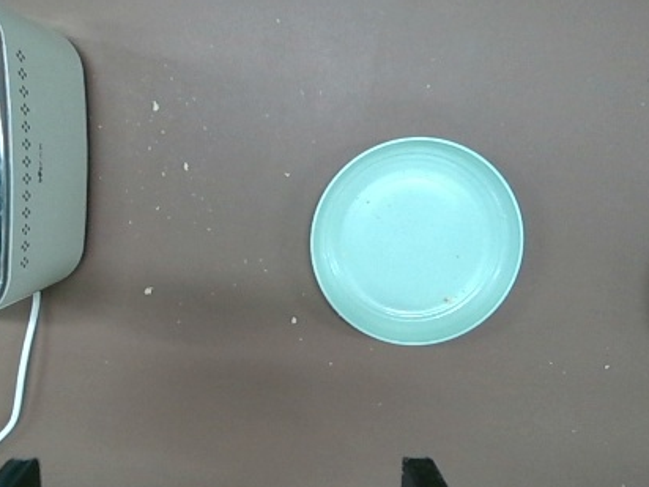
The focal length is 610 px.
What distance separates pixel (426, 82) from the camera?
About 58.5 cm.
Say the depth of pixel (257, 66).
About 57.9 cm.
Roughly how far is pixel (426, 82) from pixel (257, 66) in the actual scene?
About 16.0 cm.
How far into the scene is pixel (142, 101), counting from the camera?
About 58.0 cm.
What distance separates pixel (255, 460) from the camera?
About 63.6 cm.
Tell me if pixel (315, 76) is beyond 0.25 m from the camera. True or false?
True.
